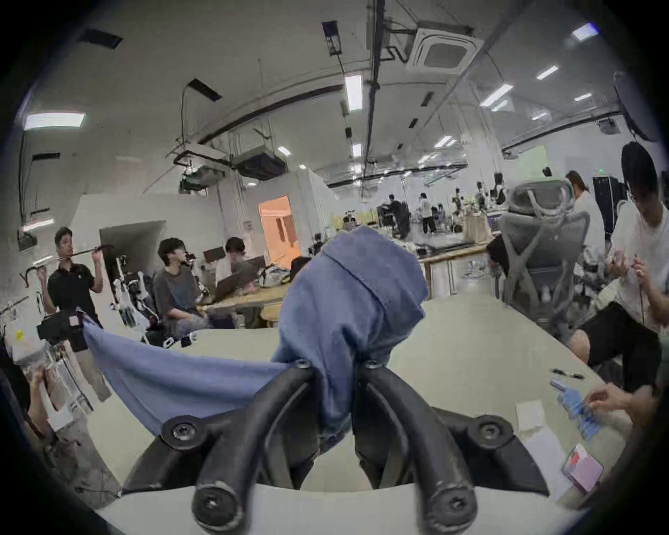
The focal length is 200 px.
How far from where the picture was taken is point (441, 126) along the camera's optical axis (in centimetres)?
520.8

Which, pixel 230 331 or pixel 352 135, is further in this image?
pixel 352 135

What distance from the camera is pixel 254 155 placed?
169.31 inches

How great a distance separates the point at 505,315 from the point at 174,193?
649.8cm

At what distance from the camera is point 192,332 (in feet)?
4.026

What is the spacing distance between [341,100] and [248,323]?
6.751m

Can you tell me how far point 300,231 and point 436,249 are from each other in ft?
17.558

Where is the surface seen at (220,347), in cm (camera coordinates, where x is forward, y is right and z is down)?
(94.8, -64.5, 45.4)

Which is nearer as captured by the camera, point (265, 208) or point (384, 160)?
point (265, 208)

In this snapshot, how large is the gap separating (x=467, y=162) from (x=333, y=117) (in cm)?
476.1

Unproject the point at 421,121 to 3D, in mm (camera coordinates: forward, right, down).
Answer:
(5951, 3461, -5805)

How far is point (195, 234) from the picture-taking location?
4.612 m

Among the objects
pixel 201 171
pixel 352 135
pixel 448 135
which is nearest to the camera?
pixel 201 171

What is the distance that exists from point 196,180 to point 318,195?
13.039 ft

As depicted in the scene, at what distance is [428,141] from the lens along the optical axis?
6.199 metres

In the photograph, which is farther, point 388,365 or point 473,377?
point 388,365

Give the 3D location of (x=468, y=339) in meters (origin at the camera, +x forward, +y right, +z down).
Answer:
(0.609, 0.506, 0.271)

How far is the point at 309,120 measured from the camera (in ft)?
18.192

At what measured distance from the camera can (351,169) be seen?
284.77 inches

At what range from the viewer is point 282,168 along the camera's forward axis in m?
5.572

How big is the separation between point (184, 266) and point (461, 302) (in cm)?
221.2

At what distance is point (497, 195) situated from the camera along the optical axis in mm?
2748

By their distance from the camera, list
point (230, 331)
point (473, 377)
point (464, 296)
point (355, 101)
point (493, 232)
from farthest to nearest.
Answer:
point (355, 101), point (493, 232), point (230, 331), point (464, 296), point (473, 377)
